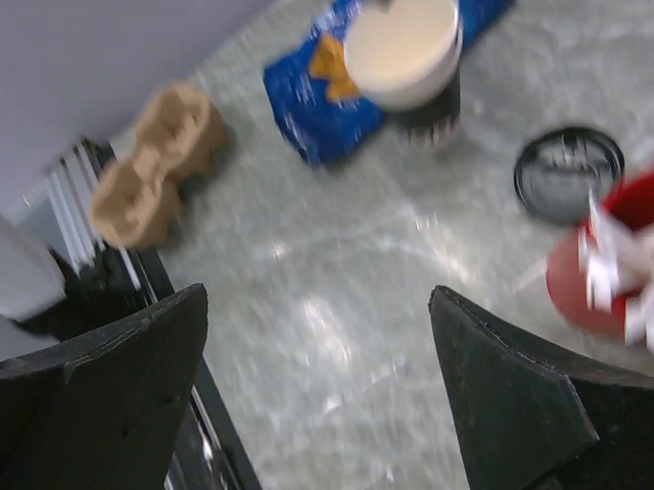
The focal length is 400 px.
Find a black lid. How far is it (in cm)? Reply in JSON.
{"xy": [573, 160], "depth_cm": 38.4}
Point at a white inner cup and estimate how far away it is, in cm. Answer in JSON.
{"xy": [403, 45], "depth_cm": 33.2}
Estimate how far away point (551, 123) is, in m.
0.419
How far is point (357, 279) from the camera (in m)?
0.451
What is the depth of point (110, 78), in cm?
57.8
